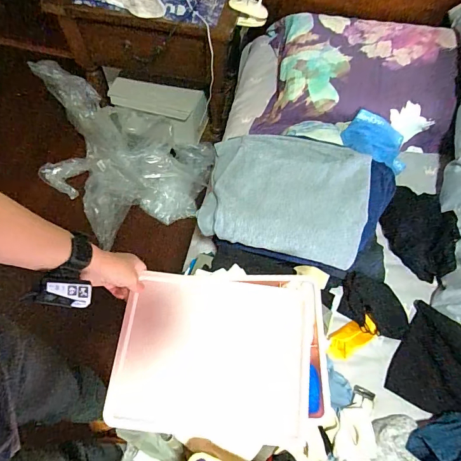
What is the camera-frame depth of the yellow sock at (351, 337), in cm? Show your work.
Opposite edges: (327, 354), (374, 322)
Real size across the line of sight ≈ 12.1 cm
Apparent size = sqrt((374 - 327)^2 + (354 - 322)^2) = 57 px
Focal length ≈ 360 px
Distance from the camera = focal length * real size / apparent size = 360 * 12.1 / 57 = 76.4 cm
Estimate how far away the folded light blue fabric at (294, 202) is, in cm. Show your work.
Opposite edges: (210, 175), (368, 215)
Real size across the line of sight ≈ 33.2 cm
Apparent size = sqrt((368 - 210)^2 + (215 - 175)^2) = 163 px
Distance from the camera = focal length * real size / apparent size = 360 * 33.2 / 163 = 73.3 cm
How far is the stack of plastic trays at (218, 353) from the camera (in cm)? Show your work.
Opposite edges: (103, 409), (332, 409)
Real size across the line of sight ≈ 38.2 cm
Apparent size = 332 - 103 = 229 px
Distance from the camera = focal length * real size / apparent size = 360 * 38.2 / 229 = 60.1 cm
